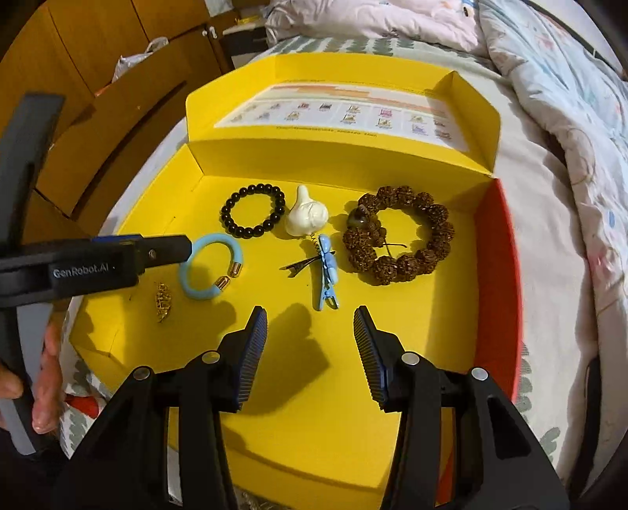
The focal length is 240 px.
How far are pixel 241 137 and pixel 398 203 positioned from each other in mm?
166

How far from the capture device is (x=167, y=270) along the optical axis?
21.4 cm

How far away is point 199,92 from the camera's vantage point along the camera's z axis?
0.223 metres

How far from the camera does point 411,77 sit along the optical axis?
30.2cm

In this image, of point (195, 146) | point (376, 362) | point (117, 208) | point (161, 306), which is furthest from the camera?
point (117, 208)

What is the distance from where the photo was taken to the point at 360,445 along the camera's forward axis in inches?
4.76

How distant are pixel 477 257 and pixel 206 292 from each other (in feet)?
0.770

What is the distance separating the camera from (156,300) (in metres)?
0.194

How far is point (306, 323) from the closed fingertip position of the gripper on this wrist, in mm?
44

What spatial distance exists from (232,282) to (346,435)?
0.487 feet

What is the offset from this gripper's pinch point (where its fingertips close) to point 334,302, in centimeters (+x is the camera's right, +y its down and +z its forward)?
(1.7, 0.0, 4.6)

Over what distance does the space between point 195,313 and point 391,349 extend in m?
0.165

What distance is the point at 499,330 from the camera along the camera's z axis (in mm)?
116

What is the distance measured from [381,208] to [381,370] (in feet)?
0.534

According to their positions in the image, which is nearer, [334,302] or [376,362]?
[376,362]

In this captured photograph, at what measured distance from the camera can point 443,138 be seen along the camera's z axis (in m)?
0.194

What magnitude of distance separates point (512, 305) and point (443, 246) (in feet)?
0.236

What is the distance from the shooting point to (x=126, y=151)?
0.696 meters

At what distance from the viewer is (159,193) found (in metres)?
0.223

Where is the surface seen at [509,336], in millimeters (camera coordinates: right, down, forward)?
(120, 51, 102)

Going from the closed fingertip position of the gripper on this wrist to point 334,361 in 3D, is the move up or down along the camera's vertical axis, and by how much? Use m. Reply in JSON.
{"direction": "down", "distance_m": 0.038}

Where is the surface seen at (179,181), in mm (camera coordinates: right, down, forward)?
(-154, -82, 247)

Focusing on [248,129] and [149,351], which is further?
[248,129]

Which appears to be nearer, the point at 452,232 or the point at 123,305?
the point at 452,232

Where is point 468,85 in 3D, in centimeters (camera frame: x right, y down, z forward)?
(19.9, -20.9, 20.2)

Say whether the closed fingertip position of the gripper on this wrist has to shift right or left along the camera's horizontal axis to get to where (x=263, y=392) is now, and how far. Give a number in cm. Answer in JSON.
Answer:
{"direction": "left", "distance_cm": 3.4}

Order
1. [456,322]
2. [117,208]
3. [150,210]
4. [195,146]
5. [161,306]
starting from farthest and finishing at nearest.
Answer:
[117,208] > [195,146] > [150,210] > [161,306] > [456,322]
